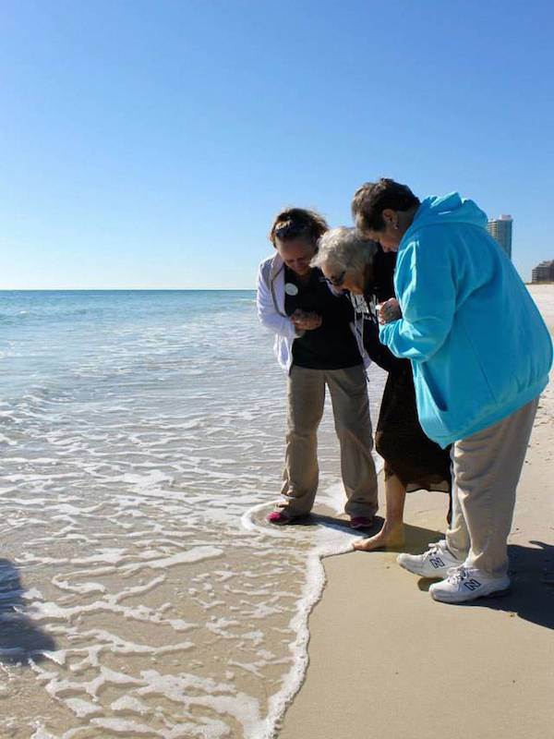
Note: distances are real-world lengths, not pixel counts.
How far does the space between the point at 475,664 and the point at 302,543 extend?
1.54m

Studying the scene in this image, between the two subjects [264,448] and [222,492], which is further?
[264,448]

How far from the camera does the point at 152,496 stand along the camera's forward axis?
482cm

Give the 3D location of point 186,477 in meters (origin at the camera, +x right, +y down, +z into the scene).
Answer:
(-0.71, 0.84, 5.30)

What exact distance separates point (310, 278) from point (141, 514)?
1899mm

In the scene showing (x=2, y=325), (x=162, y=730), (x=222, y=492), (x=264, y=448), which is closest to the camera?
(x=162, y=730)

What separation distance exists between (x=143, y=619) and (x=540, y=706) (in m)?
1.67

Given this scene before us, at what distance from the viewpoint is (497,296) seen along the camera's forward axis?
2.64 meters

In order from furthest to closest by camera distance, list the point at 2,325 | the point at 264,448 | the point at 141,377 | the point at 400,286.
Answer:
the point at 2,325 > the point at 141,377 > the point at 264,448 > the point at 400,286

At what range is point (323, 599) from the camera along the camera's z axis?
10.3 feet

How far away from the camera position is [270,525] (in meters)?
4.20

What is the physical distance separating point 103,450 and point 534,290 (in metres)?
45.7

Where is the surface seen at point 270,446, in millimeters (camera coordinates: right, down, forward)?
(-55, 713, 6254)

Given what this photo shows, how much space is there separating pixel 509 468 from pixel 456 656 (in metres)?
0.77

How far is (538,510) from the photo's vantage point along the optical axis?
13.3 ft

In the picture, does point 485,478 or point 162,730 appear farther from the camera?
point 485,478

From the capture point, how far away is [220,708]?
2361 millimetres

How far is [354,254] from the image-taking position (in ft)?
10.5

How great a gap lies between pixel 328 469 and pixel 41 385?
233 inches

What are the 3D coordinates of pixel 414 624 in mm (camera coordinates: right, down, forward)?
(567, 1056, 2799)

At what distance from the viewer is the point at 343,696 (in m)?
2.36

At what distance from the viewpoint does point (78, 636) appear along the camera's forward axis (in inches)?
114

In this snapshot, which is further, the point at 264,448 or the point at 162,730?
the point at 264,448
